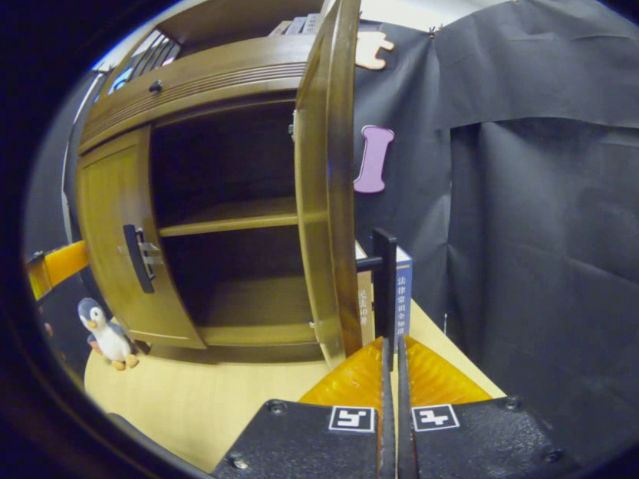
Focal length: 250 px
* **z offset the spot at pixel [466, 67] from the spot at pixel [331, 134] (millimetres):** 528
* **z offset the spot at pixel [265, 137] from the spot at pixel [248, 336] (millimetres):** 98
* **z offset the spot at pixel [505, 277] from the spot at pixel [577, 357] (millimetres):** 305
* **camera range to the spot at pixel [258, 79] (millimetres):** 299
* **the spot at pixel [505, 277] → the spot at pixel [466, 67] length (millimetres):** 965
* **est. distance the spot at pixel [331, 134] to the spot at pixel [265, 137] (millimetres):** 591
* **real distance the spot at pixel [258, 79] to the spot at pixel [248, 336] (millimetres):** 562
